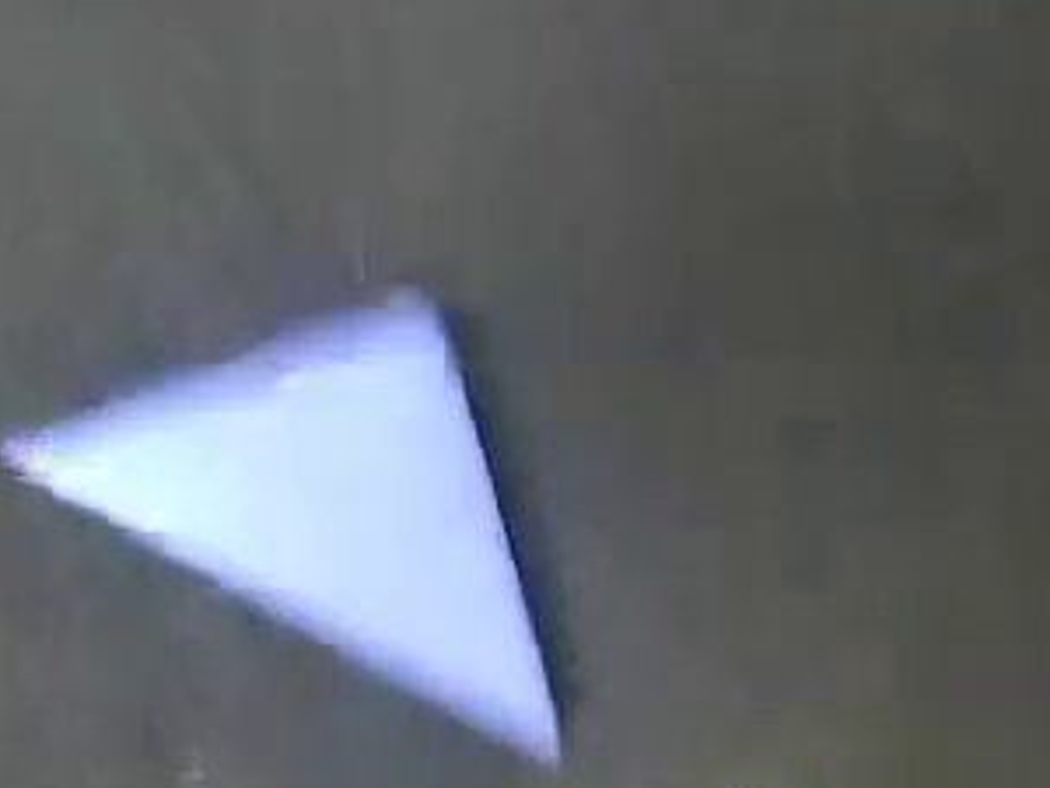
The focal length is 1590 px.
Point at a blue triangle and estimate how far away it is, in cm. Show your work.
Pixel: (306, 520)
Edges: (274, 614), (441, 310)
Size in the image = √((441 - 274)² + (614 - 310)²) = 347 px
True size ≈ 3.6 cm
Depth = focal length × true size / size in the image = 1590 × 3.6 / 347 = 16.5 cm
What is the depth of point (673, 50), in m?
0.152
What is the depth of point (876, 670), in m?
0.171
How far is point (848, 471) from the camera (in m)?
0.164
